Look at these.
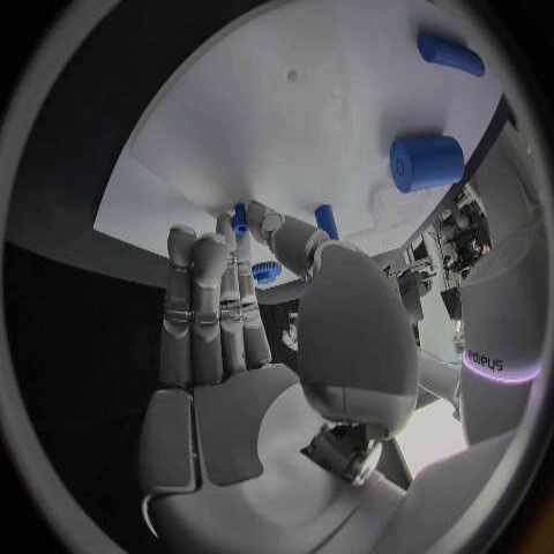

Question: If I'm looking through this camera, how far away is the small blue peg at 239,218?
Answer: Close to 10.5 centimeters.

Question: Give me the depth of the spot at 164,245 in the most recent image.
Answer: Depth: 15.3 centimeters.

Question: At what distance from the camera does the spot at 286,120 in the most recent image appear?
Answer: 6.3 centimeters or so.

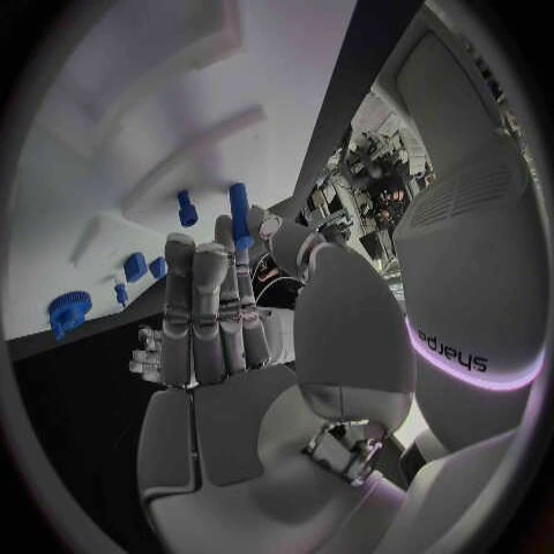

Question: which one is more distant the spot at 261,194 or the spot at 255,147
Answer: The more distant is the spot at 261,194.

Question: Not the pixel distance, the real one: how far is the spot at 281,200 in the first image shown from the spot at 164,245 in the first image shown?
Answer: I get 13.8 centimeters.

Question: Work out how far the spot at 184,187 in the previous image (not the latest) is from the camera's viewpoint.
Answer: Roughly 8.4 centimeters from the viewpoint.

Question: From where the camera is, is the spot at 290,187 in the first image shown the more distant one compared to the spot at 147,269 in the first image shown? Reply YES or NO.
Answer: NO.

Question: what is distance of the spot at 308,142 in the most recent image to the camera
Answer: About 12.8 centimeters from the camera.

